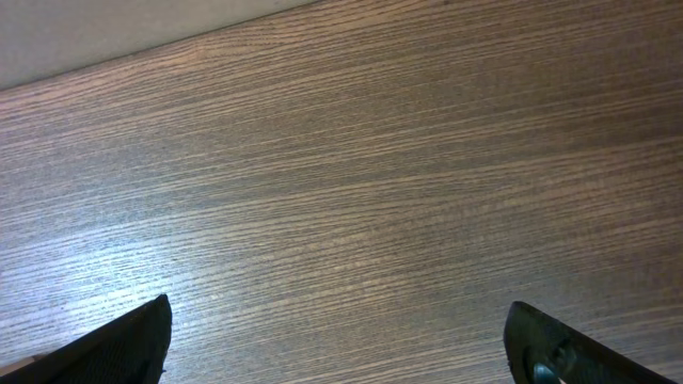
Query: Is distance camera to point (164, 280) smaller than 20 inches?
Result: yes
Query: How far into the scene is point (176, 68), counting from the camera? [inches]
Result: 8.5
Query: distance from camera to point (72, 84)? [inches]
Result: 8.5
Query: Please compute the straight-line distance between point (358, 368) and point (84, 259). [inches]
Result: 6.8
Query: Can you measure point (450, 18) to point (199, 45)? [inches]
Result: 6.2
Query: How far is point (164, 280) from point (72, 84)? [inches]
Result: 5.4
